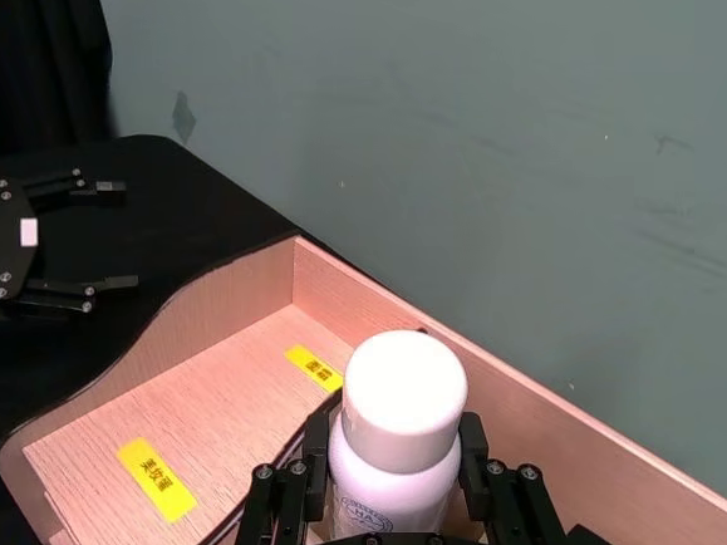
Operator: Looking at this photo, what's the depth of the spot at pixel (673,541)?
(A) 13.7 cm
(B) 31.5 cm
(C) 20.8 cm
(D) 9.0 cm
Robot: C
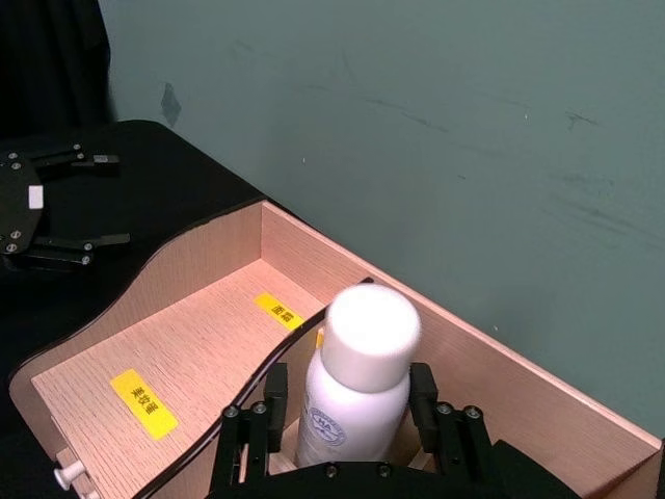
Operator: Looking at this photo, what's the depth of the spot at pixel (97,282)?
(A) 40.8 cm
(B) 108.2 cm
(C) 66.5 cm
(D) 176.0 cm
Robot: A
